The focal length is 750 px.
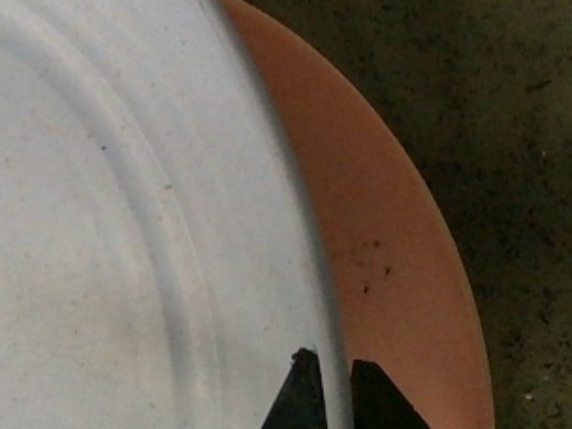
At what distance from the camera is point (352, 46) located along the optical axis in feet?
0.64

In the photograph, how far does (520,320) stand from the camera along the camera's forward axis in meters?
0.17

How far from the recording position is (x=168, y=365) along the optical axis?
123 millimetres

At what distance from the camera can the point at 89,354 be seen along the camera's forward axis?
0.417 feet

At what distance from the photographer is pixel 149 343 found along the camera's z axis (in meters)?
0.12

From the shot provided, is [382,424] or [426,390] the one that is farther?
[426,390]

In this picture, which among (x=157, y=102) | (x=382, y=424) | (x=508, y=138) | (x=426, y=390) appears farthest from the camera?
(x=508, y=138)

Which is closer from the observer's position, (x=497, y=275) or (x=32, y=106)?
(x=32, y=106)

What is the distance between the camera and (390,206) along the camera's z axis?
0.522 feet

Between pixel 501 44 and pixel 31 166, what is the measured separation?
11.6 cm

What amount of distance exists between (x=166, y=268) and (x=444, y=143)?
8.9 centimetres

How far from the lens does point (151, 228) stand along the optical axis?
12.3cm

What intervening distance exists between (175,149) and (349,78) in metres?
0.09

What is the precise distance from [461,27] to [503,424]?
96 millimetres

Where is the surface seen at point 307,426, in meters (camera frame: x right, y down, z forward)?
(0.002, 0.024, 0.083)

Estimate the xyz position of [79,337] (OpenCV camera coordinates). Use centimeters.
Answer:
(-3.6, 2.1, 12.8)

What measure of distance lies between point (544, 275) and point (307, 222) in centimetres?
10.1

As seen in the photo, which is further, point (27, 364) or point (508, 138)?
point (508, 138)

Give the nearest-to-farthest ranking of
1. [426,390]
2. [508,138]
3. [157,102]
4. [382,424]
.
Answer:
[382,424]
[157,102]
[426,390]
[508,138]

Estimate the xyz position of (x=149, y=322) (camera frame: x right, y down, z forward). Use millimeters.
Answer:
(-23, 18, 124)

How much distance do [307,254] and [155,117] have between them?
0.04 metres

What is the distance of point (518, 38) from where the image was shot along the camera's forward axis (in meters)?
0.18

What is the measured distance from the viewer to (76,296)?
0.13 m
